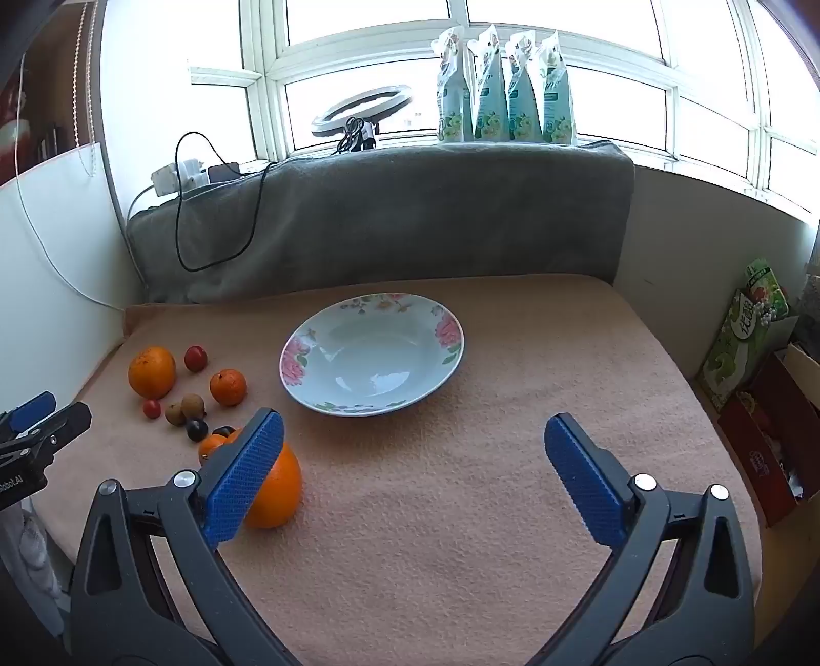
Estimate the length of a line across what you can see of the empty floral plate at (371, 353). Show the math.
Physical span ≈ 17.5 cm
Edge pixels: (281, 377), (463, 332)
Apparent span = √((463 − 281)² + (377 − 332)²) = 187 px
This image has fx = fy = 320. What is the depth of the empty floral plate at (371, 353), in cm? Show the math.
Depth = focal length × physical span ÷ apparent span = 320 × 17.5 ÷ 187 = 29.9 cm
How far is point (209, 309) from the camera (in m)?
0.45
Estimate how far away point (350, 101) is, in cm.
64.1
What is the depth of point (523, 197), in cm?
34.4
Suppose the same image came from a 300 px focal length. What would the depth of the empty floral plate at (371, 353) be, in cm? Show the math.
Depth = focal length × physical span ÷ apparent span = 300 × 17.5 ÷ 187 = 28.1 cm
